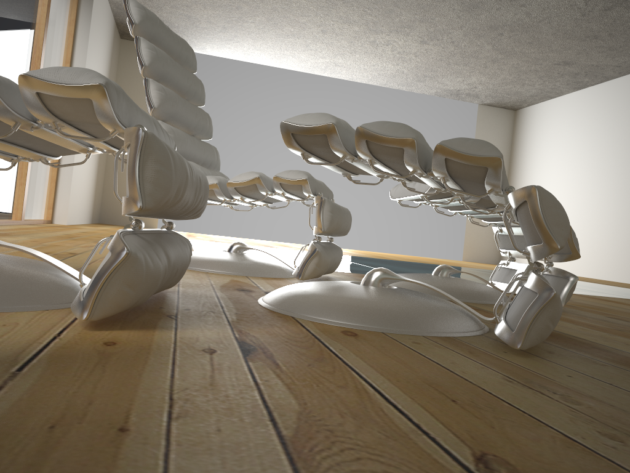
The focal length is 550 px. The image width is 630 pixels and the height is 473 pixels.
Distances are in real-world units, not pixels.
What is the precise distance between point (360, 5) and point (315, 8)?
49cm

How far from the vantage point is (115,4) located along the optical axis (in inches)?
237

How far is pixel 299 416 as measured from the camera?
1.70ft

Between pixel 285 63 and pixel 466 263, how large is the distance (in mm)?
3620

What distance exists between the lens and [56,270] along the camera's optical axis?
106 centimetres

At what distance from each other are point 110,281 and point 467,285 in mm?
1439

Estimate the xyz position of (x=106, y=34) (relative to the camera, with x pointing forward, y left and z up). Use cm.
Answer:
(609, 233, 207)

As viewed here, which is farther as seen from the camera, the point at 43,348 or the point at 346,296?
the point at 346,296

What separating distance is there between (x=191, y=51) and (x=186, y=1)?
3.72m

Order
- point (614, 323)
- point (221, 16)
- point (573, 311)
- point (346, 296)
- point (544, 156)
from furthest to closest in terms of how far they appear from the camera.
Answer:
1. point (544, 156)
2. point (221, 16)
3. point (573, 311)
4. point (614, 323)
5. point (346, 296)

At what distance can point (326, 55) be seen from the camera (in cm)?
695

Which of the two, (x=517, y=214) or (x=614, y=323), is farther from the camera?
(x=614, y=323)

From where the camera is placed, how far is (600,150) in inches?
266

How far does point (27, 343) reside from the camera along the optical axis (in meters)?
0.68

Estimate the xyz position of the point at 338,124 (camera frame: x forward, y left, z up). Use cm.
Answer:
(110, -5, 19)

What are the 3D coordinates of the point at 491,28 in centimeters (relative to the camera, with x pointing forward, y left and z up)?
(555, -180, 195)

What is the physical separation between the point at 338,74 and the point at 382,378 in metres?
7.38

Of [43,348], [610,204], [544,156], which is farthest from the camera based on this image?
[544,156]

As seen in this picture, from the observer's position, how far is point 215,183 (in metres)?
1.90

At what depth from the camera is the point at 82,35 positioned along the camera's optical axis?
5.13m

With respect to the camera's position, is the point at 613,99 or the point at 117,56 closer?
the point at 613,99

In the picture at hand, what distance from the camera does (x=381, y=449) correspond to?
46 centimetres

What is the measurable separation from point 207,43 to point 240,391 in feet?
23.0
